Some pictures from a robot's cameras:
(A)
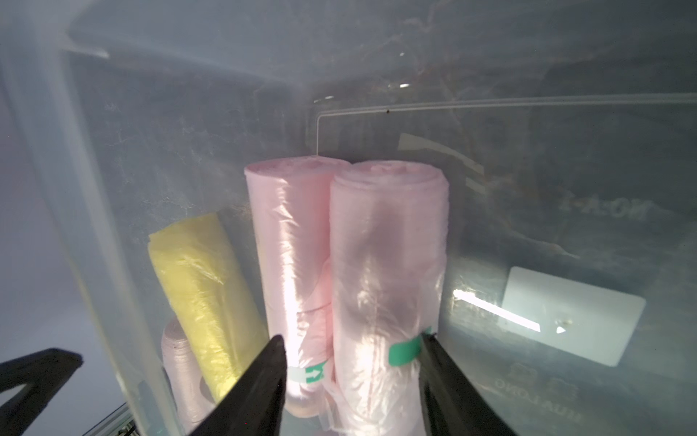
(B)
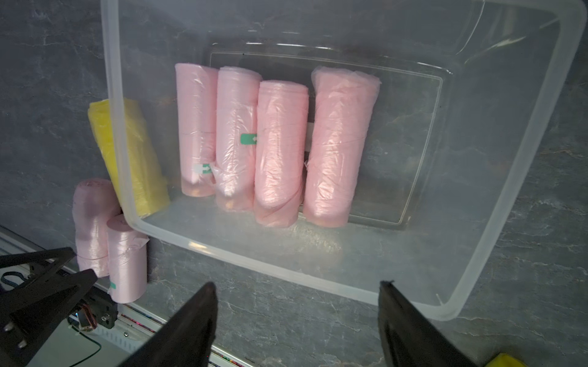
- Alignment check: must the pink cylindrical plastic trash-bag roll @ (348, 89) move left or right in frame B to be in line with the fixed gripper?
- Left
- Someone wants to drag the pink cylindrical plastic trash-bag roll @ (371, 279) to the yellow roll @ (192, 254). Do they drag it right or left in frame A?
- Left
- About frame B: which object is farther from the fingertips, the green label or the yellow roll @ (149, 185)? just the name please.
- The yellow roll
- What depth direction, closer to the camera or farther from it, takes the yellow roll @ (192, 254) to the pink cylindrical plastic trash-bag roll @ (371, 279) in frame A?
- Closer
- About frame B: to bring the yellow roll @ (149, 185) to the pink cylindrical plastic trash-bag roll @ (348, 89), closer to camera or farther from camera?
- Closer
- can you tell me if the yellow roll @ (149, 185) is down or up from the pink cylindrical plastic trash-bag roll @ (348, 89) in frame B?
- Down
